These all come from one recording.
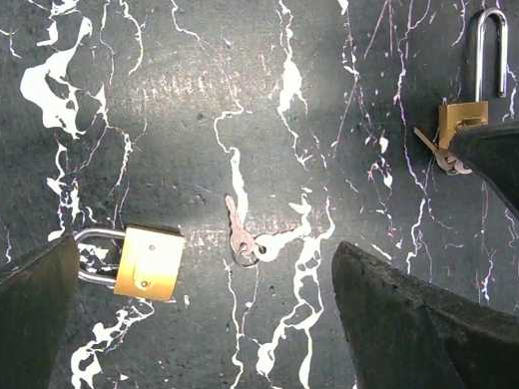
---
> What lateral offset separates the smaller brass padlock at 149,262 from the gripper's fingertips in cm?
left by 2.9 cm
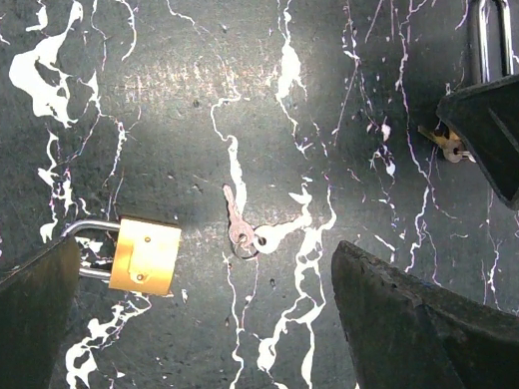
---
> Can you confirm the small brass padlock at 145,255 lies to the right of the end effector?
no
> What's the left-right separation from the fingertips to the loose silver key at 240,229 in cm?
right by 2.0 cm
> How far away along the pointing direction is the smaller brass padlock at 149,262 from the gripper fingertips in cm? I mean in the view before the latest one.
3.5 cm
